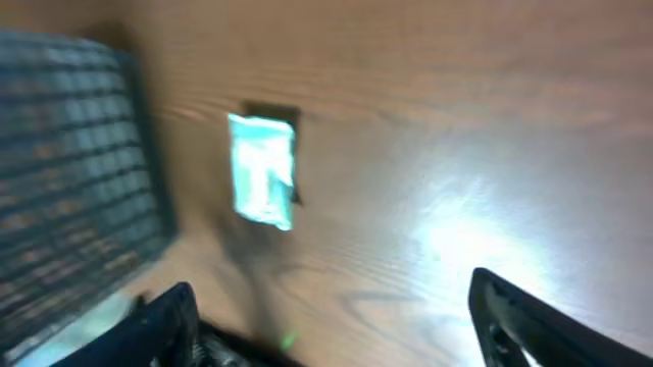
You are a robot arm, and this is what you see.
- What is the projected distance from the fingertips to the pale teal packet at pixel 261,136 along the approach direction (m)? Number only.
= 0.268
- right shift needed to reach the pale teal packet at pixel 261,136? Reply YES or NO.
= NO
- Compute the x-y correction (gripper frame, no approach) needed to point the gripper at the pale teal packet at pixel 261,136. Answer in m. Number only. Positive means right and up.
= [-0.067, -0.030]
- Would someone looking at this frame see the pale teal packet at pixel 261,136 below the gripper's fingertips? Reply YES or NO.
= NO
